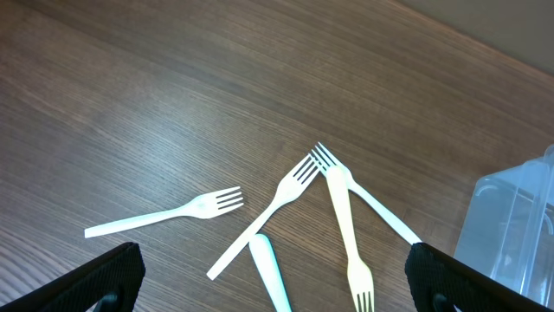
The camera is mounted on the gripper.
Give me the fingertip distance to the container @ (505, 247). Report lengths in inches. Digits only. 10.9
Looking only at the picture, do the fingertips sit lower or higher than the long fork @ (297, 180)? lower
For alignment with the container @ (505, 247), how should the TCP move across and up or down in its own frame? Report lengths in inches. right by 8.5, then down by 4.7
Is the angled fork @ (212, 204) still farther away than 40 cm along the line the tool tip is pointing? no
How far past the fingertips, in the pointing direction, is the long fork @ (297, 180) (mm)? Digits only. 211
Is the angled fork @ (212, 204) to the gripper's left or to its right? left
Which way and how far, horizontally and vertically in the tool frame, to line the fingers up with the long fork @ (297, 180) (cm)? right by 2.3, then down by 9.7
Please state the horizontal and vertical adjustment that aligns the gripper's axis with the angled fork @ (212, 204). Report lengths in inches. left by 2.8, then down by 4.4
